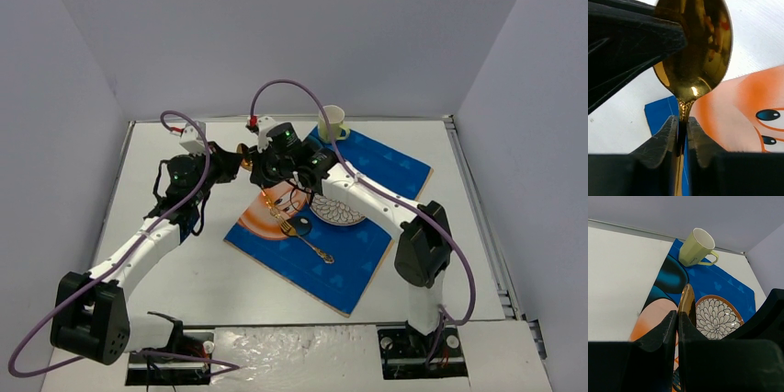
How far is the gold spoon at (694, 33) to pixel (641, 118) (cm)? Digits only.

28.2

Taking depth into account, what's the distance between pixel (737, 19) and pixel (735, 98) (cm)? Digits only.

12.5

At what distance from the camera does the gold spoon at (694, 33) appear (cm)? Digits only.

10.5

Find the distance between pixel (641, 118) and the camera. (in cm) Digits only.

36.6

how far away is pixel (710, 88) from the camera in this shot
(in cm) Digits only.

11.8

